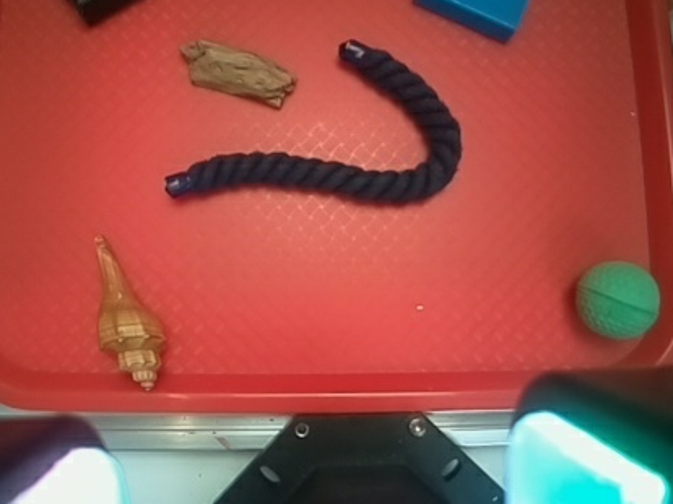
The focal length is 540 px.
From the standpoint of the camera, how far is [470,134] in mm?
312

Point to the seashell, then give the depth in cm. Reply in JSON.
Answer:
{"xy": [127, 321], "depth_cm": 27.4}

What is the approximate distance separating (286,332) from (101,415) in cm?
11.1

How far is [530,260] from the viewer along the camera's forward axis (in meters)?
0.307

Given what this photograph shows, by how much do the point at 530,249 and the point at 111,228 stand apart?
23.7cm

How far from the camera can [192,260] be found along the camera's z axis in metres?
0.294

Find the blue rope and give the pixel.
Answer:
[342, 171]

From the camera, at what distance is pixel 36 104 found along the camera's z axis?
298 mm

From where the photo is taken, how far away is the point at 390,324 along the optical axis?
29.8cm

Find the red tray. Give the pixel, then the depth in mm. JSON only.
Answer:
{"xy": [298, 330], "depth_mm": 294}

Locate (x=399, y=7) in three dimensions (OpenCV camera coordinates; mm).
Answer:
(37, -145, 317)

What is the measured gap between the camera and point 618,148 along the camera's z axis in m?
0.317

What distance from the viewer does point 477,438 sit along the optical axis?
11.54 inches

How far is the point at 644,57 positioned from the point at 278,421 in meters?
0.303

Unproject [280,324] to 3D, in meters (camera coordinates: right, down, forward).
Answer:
(-0.031, 0.040, 0.294)

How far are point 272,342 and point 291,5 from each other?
0.640 feet

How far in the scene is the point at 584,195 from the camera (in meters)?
0.313
